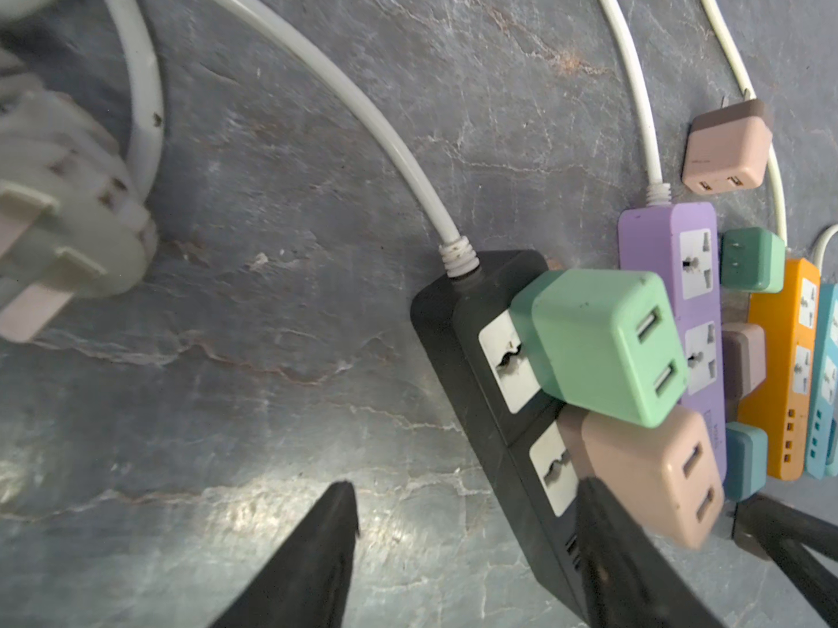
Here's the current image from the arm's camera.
1. To set a sponge in the opposite half of the image from the green plug near (594,343), should the robot put it in the left or right half?
left
2. Seen through the front of a slide of this image, which side holds the green plug near (594,343), left or right?
right
3. If detections are sorted by top-left-origin y in descending order, which comes first, the pink plug near (647,476) or the green plug near (594,343)?
the pink plug
